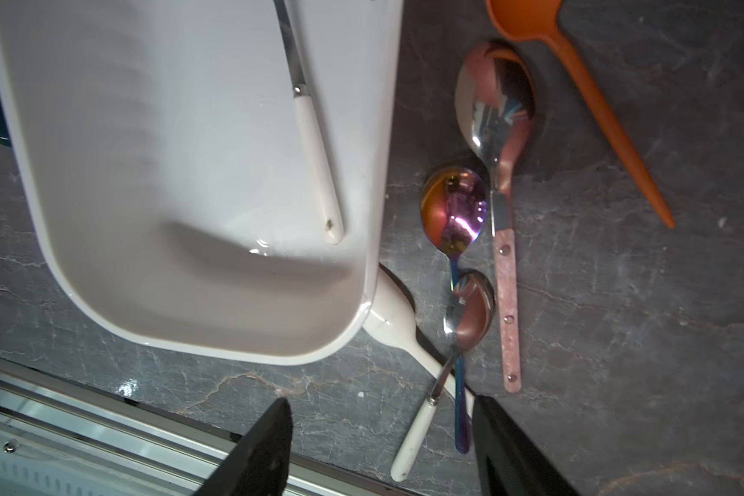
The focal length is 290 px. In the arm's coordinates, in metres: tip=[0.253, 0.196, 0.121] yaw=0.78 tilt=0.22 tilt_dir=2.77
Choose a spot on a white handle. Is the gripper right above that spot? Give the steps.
White handle: at (305, 113)
Where the gripper would land: (398, 288)
Gap right in the image ≈ -0.053 m
Gap up in the image ≈ 0.102 m
Image right, in the arm's axes = (cos(yaw), sin(yaw)) = (cos(0.78), sin(0.78)) = (0.711, 0.703)
Image up, in the arm's axes = (-sin(yaw), cos(yaw)) = (-0.703, 0.711)
Move = gap right * image right + gap up * image up = -0.053 * (0.711, 0.703) + 0.102 * (-0.703, 0.711) = (-0.109, 0.035) m
Goal = tip + move = (0.253, 0.196) + (-0.109, 0.035) = (0.144, 0.231) m
Distance to move = sqrt((-0.109)^2 + 0.035^2) = 0.114 m
Lined up (within 0.02 m)? 0.114 >= 0.02, so no
